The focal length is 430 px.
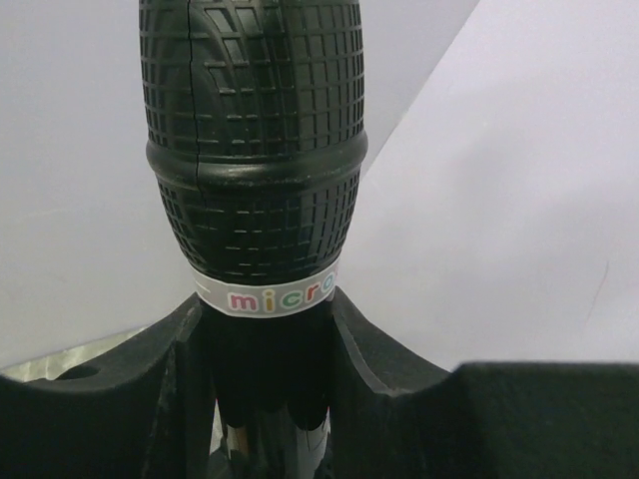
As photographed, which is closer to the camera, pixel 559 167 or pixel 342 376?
pixel 342 376

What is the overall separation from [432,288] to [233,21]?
33.5 centimetres

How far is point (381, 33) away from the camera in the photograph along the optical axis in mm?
273

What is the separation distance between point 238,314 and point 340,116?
0.051 m

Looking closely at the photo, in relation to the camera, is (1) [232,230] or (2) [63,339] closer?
(1) [232,230]

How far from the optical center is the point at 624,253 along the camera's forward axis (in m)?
0.247

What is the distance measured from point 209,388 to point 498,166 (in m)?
0.252

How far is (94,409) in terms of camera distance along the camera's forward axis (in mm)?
51

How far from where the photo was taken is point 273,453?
0.414 feet

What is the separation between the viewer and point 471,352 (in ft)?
1.163

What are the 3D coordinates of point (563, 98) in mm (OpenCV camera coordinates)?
(138, -80, 254)

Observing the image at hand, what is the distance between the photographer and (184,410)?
92mm

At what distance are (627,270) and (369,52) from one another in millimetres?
197

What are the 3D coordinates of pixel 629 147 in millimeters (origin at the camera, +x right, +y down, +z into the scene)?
(160, -48, 234)

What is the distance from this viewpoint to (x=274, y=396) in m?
0.114

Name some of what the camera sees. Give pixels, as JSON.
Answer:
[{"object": "black mesh-headed microphone", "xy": [254, 150]}]

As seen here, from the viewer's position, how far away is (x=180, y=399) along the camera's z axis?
0.088m

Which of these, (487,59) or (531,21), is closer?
(531,21)
